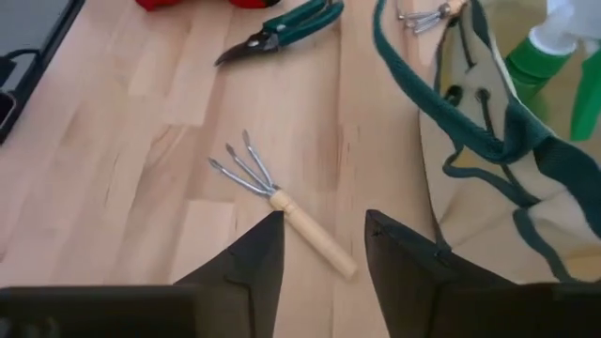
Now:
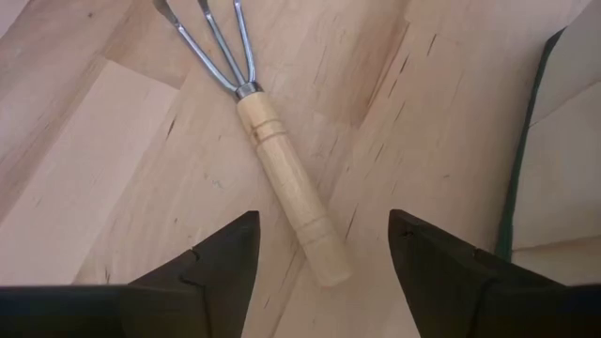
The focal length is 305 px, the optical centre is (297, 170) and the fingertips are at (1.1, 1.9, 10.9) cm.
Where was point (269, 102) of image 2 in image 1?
[286, 193]
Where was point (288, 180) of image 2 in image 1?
[309, 229]
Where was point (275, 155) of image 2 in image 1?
[298, 219]
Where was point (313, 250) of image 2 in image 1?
[335, 260]
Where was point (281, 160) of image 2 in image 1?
[302, 220]
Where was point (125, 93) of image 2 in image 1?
[205, 215]
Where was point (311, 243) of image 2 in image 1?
[332, 258]
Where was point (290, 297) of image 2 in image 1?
[332, 293]
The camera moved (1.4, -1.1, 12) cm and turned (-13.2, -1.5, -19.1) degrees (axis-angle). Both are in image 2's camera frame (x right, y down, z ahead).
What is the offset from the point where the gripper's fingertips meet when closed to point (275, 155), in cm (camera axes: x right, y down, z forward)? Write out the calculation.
Same point in image 1: (298, 219)
Lens distortion: small
With the camera's turn undone = (298, 219) rotated by (13.2, 1.5, 19.1) degrees = (301, 149)
Shift in x = 301 - 275 = 26 px
Pixels from centre = 301 - 297 = 4 px
Depth = (focal length * move right - pixels from centre * move ahead) / shift = (305 * 1.4 - 4 * 12) / 26 = (427 - 48) / 26 = 379 / 26 = 14.6 cm
Right of the camera = (x - centre x) * depth / focal length = (275 - 297) * 14.6 / 305 = -1.1 cm
Down from the camera = (y - centre y) * depth / focal length = (155 - 170) * 14.6 / 305 = -0.7 cm
From the fingertips = (right, down, depth) - fingertips = (-1.1, -0.7, 14.6) - (1.1, 1.9, 10.9) = (-2.2, -2.6, 3.7) cm
Between the fingers? no
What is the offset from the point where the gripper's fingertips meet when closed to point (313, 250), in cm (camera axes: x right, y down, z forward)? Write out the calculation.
Same point in image 1: (335, 260)
Lens distortion: small
With the camera's turn undone = (335, 260) rotated by (13.2, 1.5, 19.1) degrees = (322, 197)
Shift in y = 197 - 250 = -53 px
Pixels from centre = 197 - 170 = 27 px
Depth = (focal length * move down - pixels from centre * move ahead) / shift = (305 * (-1.1) - 27 * 12) / (-53) = (-335.5 - 324) / (-53) = -659.5 / (-53) = 12.4 cm
Right of the camera = (x - centre x) * depth / focal length = (313 - 297) * 12.4 / 305 = 0.7 cm
Down from the camera = (y - centre y) * depth / focal length = (250 - 170) * 12.4 / 305 = 3.3 cm
From the fingertips = (right, down, depth) - fingertips = (0.7, 3.3, 12.4) - (1.1, 1.9, 10.9) = (-0.4, 1.4, 1.5) cm
Between the fingers? no
